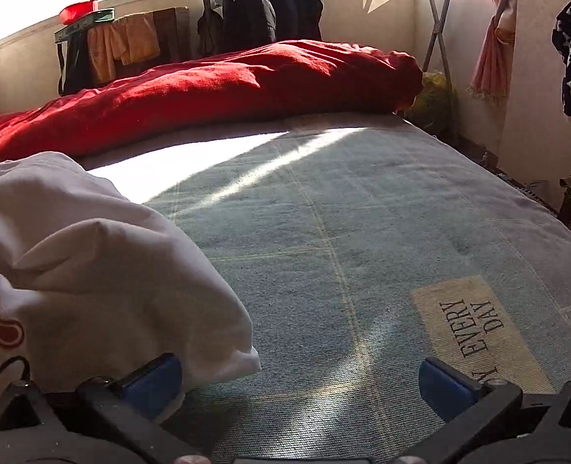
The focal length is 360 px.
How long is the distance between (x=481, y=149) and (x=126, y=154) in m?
1.945

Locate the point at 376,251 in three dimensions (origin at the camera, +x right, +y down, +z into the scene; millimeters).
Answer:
(85, 18, 338)

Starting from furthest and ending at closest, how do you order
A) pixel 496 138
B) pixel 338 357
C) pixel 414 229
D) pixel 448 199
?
pixel 496 138 > pixel 448 199 > pixel 414 229 > pixel 338 357

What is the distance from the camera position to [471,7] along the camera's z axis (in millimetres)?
1639

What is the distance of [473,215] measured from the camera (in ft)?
1.283

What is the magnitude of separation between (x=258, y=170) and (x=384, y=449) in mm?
415

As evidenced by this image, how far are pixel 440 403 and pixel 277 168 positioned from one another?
17.52 inches

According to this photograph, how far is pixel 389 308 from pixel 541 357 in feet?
0.426

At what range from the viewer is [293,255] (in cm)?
33.9

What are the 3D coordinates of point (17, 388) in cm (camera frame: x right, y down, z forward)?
(-7.0, 3.7, 6.9)

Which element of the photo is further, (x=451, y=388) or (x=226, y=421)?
(x=226, y=421)

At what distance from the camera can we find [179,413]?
0.203m

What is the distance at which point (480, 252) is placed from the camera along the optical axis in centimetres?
32.9

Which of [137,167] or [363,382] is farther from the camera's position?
[137,167]

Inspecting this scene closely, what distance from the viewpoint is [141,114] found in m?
0.685

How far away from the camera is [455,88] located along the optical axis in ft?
6.637

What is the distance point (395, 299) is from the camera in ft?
0.925

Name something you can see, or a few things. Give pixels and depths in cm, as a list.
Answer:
- bed [340,210]: 40.8 cm
- red blanket [196,87]: 70.2 cm
